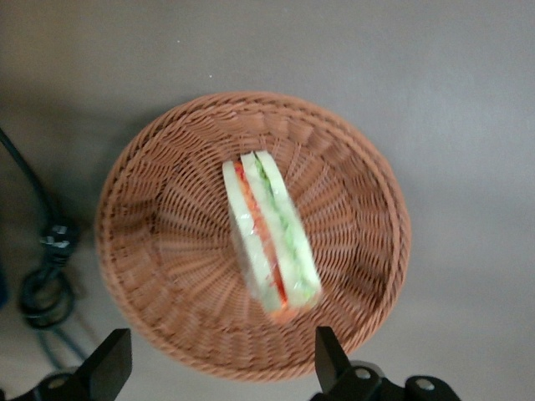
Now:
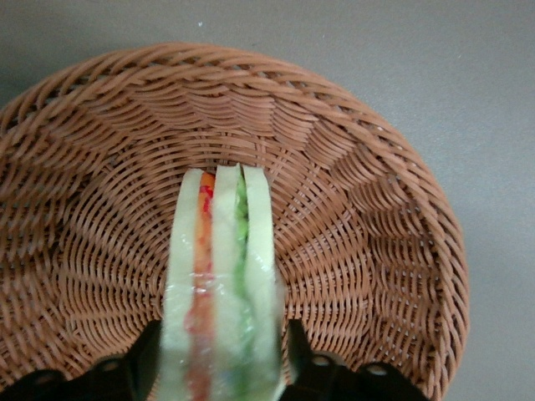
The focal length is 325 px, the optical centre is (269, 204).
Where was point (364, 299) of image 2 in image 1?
[350, 222]
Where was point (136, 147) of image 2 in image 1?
[189, 157]
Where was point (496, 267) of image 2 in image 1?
[438, 185]
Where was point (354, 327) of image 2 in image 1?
[348, 242]
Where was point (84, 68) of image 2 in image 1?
[160, 121]
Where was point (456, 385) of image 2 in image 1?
[433, 273]
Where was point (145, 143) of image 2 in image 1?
[194, 153]
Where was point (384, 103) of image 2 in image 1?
[333, 95]
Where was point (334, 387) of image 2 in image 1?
on the gripper
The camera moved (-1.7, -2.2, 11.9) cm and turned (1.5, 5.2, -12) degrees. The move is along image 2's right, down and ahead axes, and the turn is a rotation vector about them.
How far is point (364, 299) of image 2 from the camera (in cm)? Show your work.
Match in image 1: (350, 222)
Lens distortion: small
Without the rotation = (350, 222) rotated by (-1.5, -5.2, 12) degrees = (313, 243)
Disparity in y = 243 - 299 = -56 px
Pixels from centre = 243 - 204 = 39 px
Depth = (focal length * move down - pixels from centre * move ahead) / disparity = (325 * (-2.2) - 39 * 11.9) / (-56) = (-715 - 464.1) / (-56) = -1179.1 / (-56) = 21.1 cm
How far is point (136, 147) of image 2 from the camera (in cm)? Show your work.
Match in image 1: (189, 157)
Lens distortion: small
Without the rotation = (189, 157) rotated by (-1.5, -5.2, 12) degrees = (169, 145)
Disparity in x = 169 - 136 = 33 px
Pixels from centre = 169 - 269 = -100 px
Depth = (focal length * move right - pixels from centre * move ahead) / disparity = (325 * (-1.7) - (-100) * 11.9) / 33 = (-552.5 - (-1190)) / 33 = 637.5 / 33 = 19.3 cm
